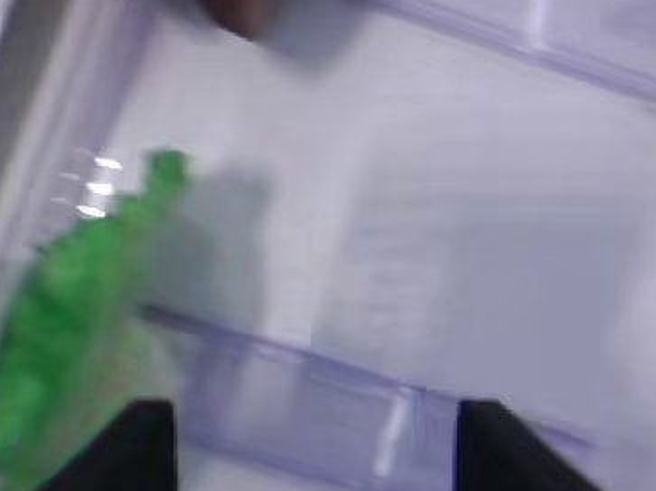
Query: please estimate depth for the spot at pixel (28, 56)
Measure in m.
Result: 0.229
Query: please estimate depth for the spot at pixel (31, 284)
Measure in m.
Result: 0.220
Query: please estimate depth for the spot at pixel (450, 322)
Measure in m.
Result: 0.238
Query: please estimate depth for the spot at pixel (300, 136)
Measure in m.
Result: 0.234
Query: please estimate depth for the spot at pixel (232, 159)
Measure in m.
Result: 0.234
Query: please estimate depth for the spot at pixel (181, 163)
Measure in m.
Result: 0.188
